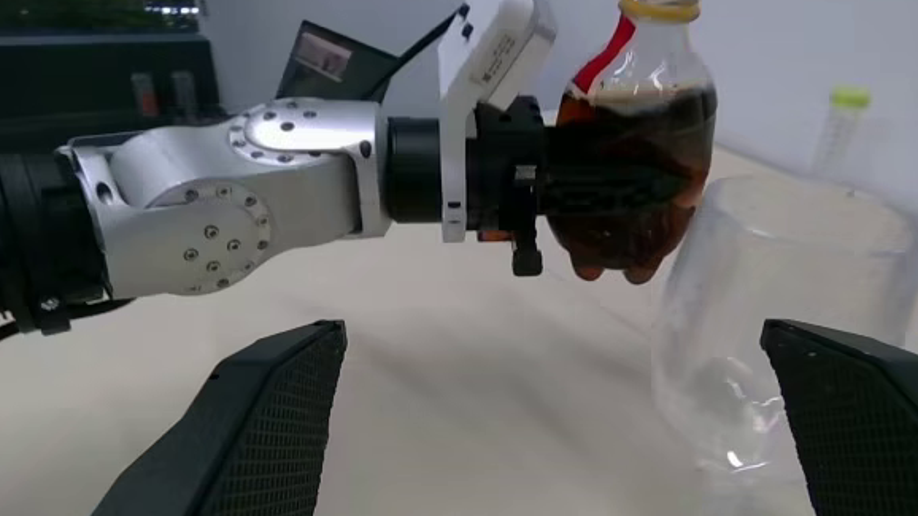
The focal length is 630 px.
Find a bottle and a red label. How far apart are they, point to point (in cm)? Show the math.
Bottle: pixel (645, 97), depth ≈ 25.1 cm
Red label: pixel (585, 78), depth ≈ 25.7 cm
Offset across the image ≈ 2.5 cm
Depth offset = 25.7 − 25.1 = 0.6 cm
Total distance = √(offset across the image² + depth offset²) = √(2.5² + 0.6²) = 2.6 cm
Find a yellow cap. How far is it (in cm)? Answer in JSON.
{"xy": [845, 97], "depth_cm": 61.8}
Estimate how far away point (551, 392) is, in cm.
37.8
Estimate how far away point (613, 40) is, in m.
0.250
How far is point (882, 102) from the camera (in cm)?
60.9
